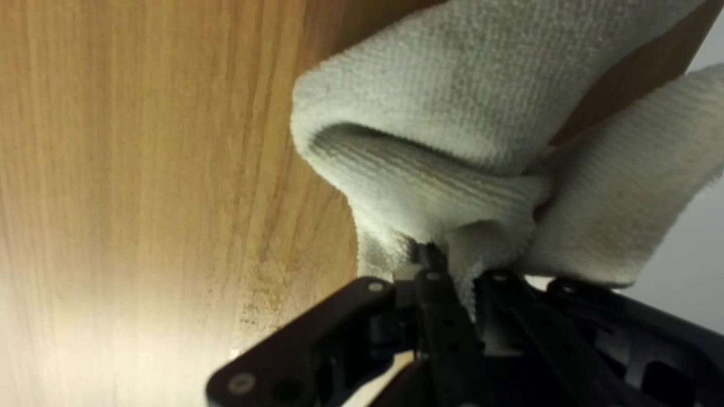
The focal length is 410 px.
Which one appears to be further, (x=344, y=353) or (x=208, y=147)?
(x=208, y=147)

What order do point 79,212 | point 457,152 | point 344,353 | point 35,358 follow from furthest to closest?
point 35,358
point 79,212
point 457,152
point 344,353

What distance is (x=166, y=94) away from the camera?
15.7cm

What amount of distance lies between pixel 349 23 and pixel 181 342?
0.608 feet

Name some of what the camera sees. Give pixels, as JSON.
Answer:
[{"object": "whitish cloth", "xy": [440, 96]}]

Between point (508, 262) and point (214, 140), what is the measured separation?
12.1 cm

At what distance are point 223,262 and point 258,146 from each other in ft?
0.208

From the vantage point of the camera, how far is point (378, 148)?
0.143 m

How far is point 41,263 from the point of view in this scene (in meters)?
0.195

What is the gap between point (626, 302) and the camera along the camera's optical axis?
11.2cm

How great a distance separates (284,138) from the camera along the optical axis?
0.165 meters

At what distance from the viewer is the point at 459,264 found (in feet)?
0.453

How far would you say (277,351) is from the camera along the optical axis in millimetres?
94

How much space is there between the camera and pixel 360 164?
5.67 inches

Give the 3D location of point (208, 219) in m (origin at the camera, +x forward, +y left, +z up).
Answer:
(0.184, 0.069, -0.007)

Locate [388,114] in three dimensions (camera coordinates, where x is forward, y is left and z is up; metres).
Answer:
(0.138, -0.008, 0.030)

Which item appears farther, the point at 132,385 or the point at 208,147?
the point at 132,385
